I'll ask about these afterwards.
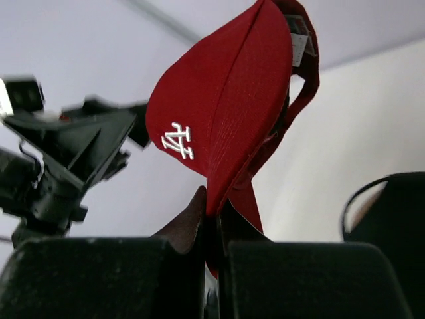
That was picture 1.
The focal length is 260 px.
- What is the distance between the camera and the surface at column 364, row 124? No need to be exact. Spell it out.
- fifty-seven centimetres
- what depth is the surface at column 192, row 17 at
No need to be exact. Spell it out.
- eighty-two centimetres
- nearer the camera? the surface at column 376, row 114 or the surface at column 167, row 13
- the surface at column 376, row 114
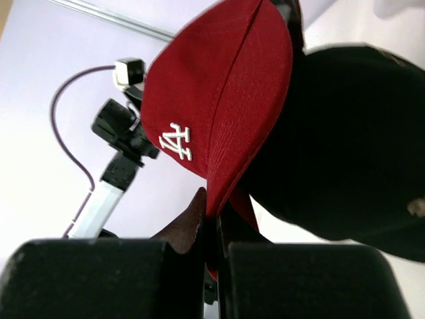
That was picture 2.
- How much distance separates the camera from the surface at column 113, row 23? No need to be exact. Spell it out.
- ninety-seven centimetres
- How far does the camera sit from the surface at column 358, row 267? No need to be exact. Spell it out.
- three centimetres
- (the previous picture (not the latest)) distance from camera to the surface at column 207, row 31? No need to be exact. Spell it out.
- eighty-six centimetres
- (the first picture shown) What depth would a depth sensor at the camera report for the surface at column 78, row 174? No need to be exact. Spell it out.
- twenty-five centimetres
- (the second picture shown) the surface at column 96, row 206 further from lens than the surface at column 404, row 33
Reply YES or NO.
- YES
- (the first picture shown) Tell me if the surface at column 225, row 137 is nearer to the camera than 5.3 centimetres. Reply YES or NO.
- NO
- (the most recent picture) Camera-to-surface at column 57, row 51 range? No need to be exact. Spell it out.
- ninety-two centimetres
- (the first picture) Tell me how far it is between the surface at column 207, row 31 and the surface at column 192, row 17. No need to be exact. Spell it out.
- seven centimetres
